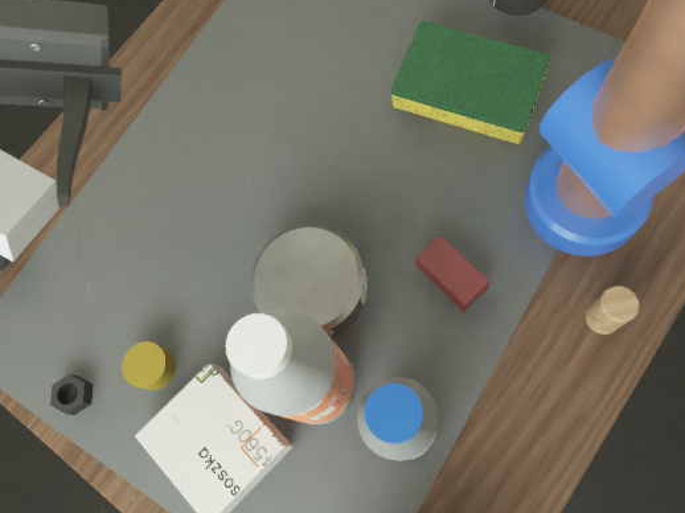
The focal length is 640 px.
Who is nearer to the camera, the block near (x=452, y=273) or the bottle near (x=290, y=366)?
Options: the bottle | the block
the bottle
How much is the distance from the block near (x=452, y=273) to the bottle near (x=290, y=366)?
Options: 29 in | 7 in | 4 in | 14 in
7 in
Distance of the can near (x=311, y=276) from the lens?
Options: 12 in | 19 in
19 in
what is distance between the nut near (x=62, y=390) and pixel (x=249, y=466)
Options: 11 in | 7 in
7 in
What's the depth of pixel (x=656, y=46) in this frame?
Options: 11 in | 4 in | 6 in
11 in
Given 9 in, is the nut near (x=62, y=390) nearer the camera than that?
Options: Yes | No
No
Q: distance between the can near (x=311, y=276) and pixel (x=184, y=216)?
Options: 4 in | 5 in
5 in
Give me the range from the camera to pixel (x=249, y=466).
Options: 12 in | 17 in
17 in
